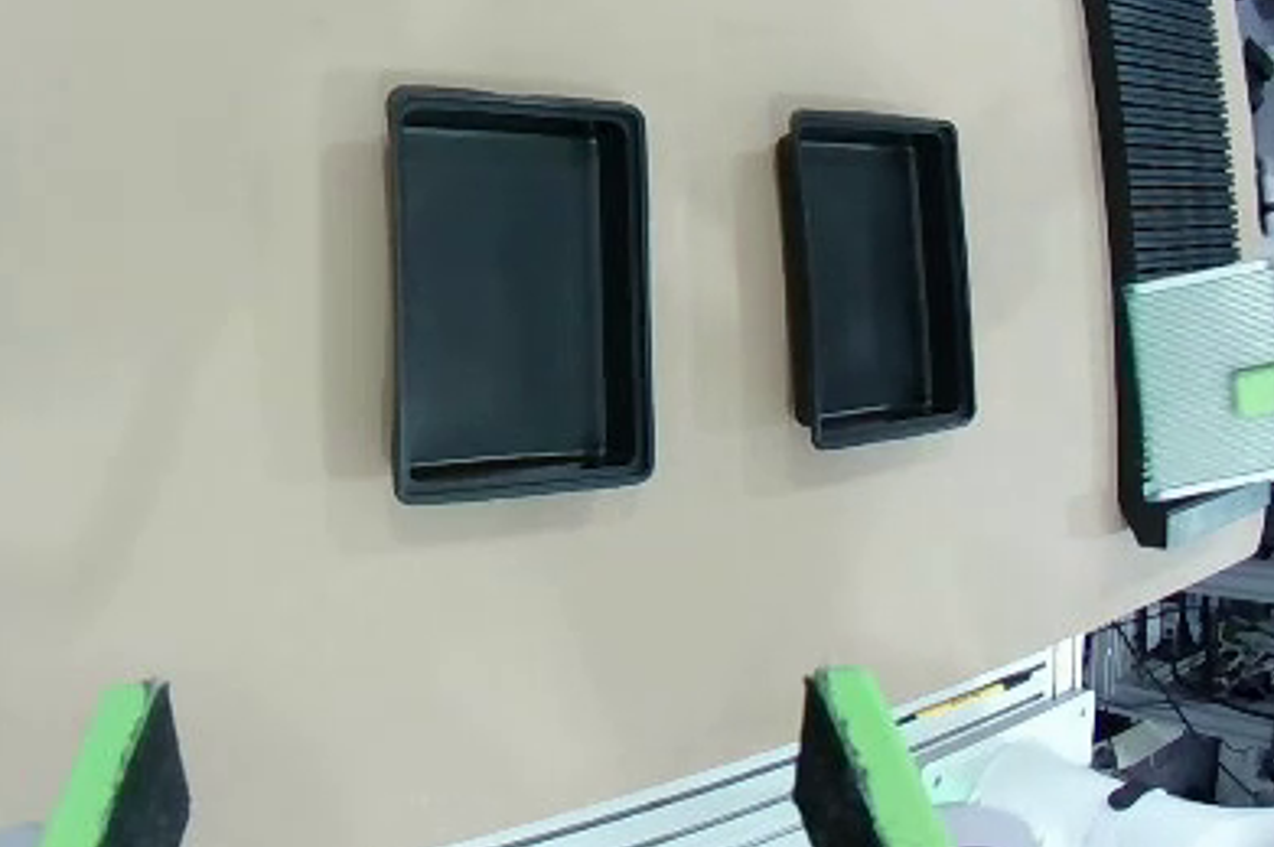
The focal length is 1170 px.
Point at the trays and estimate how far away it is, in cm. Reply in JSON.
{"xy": [522, 294], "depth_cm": 58.5}
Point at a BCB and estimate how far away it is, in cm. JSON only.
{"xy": [1207, 379], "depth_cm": 51.2}
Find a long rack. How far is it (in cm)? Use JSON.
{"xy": [1158, 161], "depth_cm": 80.0}
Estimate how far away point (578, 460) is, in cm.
59.5
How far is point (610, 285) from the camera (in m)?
0.595
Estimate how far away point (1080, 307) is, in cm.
78.4
